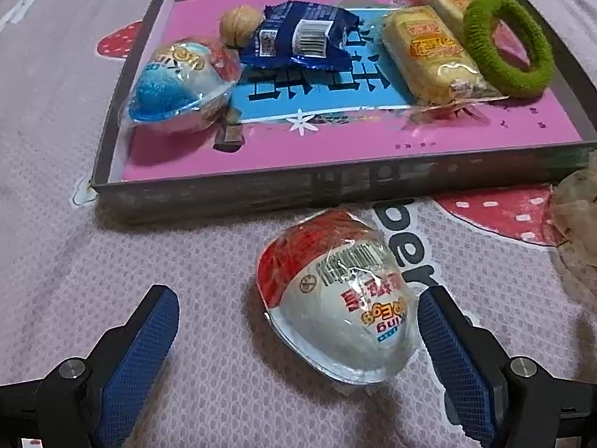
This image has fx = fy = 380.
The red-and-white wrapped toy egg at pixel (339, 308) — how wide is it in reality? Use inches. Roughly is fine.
roughly 2 in
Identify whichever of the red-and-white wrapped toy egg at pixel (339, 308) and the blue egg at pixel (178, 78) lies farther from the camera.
the blue egg
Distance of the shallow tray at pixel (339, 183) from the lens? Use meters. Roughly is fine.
roughly 0.18 m
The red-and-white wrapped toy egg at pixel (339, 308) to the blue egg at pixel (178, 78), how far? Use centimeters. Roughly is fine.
roughly 14 cm
